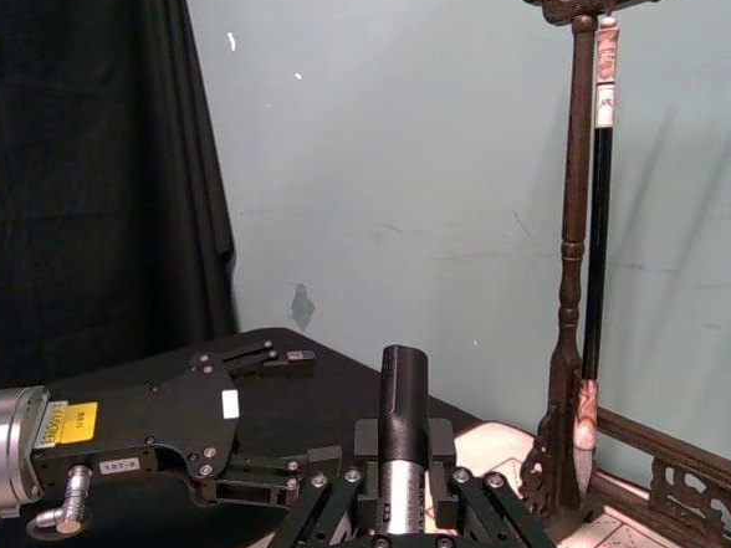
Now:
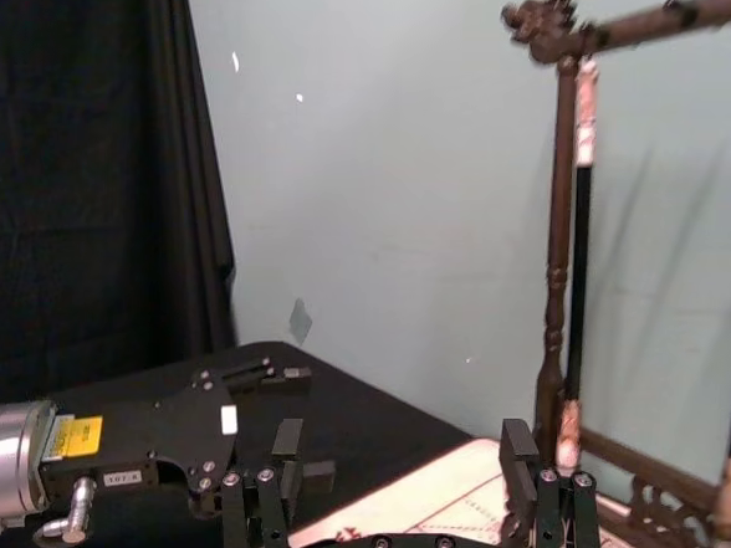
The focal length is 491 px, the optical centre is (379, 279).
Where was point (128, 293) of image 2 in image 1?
[127, 281]
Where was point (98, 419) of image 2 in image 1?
[93, 405]
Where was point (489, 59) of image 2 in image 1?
[495, 27]
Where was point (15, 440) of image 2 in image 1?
[4, 427]
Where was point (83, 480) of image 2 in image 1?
[78, 468]
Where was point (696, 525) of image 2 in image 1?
[723, 507]
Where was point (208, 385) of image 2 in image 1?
[208, 369]
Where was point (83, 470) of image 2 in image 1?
[78, 457]
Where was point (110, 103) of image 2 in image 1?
[103, 86]
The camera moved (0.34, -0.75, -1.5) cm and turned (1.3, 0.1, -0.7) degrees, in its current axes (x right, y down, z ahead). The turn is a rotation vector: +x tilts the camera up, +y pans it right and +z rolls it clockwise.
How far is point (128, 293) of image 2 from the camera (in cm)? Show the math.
Same point in image 1: (127, 281)
Lens distortion: small
Corrected for the turn = (127, 281) rotated by (-1.3, -0.1, 0.7) degrees = (126, 289)
Parallax in y = 289 - 293 = -4 px, too small to triangulate
Estimated depth ≈ 86.7 cm
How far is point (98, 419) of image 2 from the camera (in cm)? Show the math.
Same point in image 1: (93, 405)
Lens distortion: small
Corrected for the turn = (93, 405) rotated by (-1.3, -0.1, 0.7) degrees = (89, 414)
Parallax in x = 89 - 98 = -9 px, too small to triangulate
Estimated depth ≈ 27.6 cm
